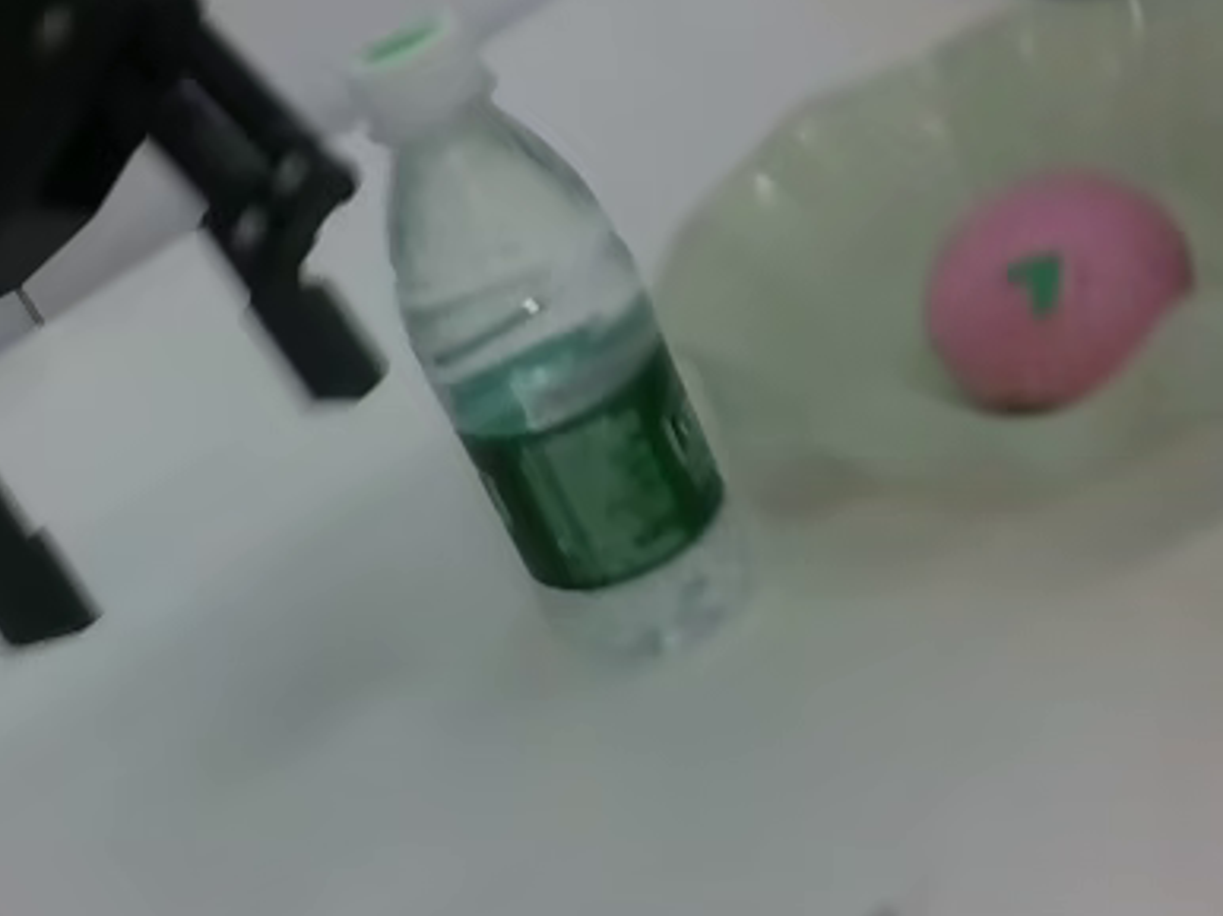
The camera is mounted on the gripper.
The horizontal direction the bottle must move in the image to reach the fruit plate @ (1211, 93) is right.
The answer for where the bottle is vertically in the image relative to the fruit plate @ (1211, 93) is down.
